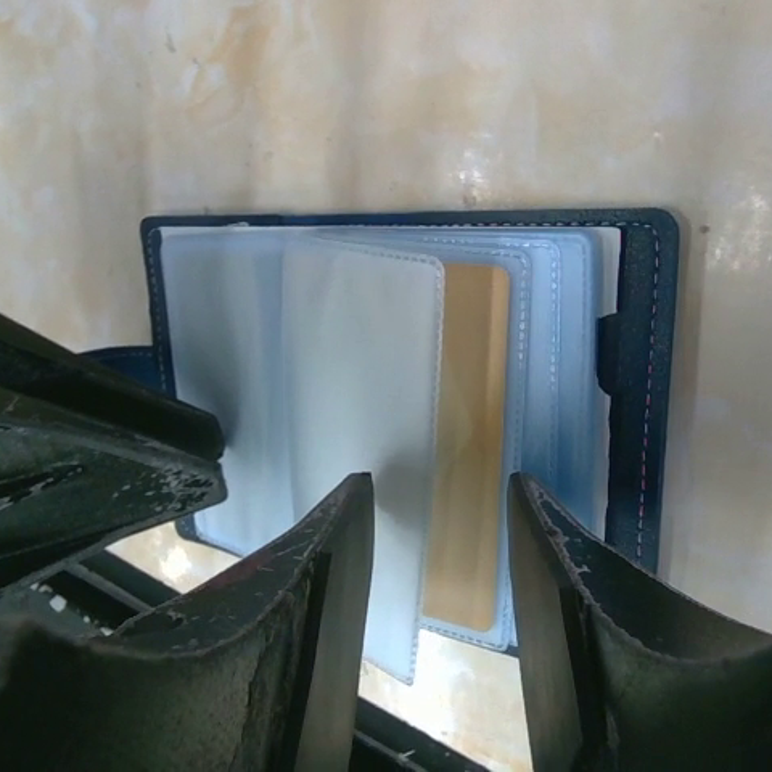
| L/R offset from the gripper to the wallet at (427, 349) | Left by 3 mm. |
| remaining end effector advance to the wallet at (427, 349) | 29 mm. |
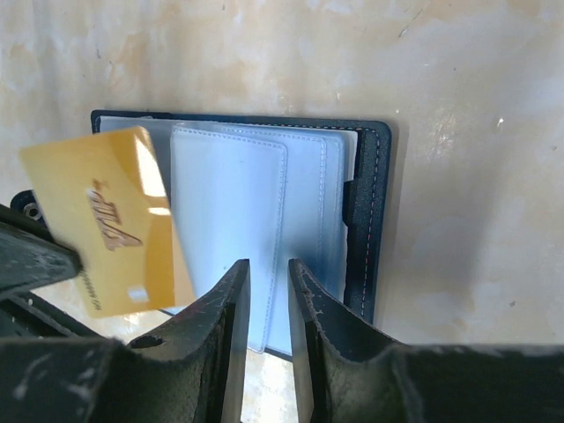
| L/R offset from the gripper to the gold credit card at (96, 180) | Left by 74 mm. |
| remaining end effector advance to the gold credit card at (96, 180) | 35 mm. |
